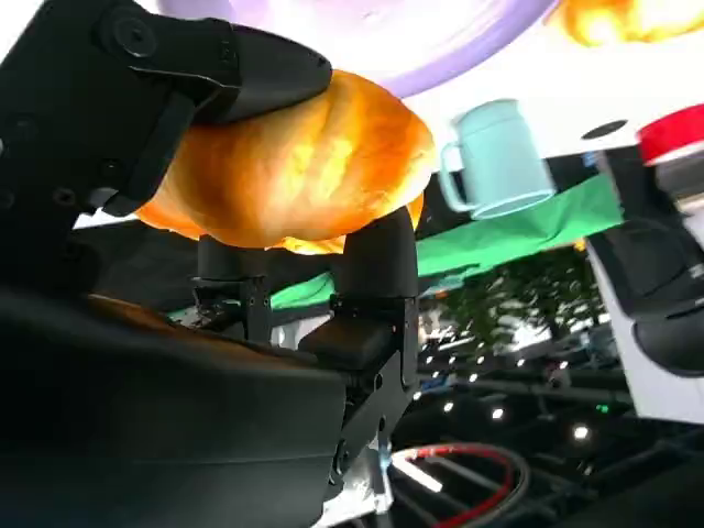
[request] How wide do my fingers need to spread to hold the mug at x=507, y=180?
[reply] 9.6 centimetres.
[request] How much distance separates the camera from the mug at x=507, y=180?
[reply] 40.5 centimetres.
